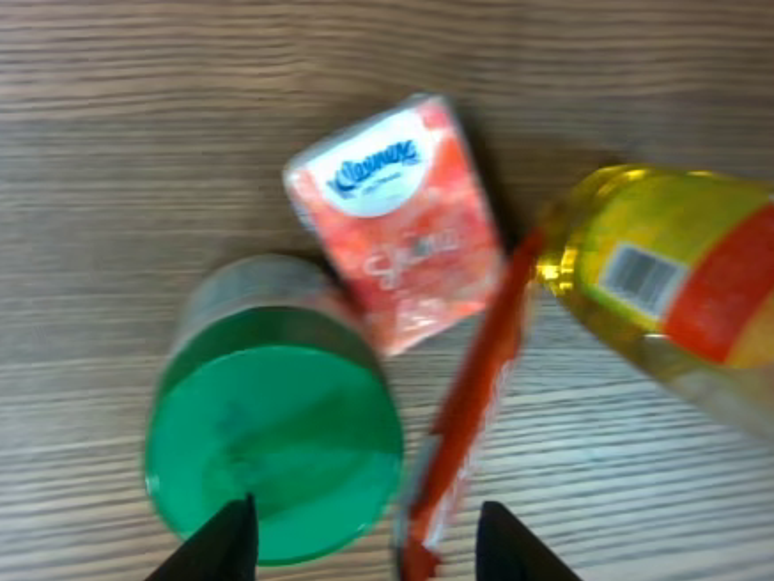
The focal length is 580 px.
Sweeping the gripper from the image's right edge toward its left edge, which object does it meet first, the small packet seen at [381, 183] or the barcode? Answer: the barcode
Numbering the items starting from the image's left edge, which gets number 1, the barcode or the small packet seen at [381, 183]? Answer: the small packet
Compared with the small packet seen at [381, 183], does the barcode have more room between it and the photo's bottom edge? Answer: no
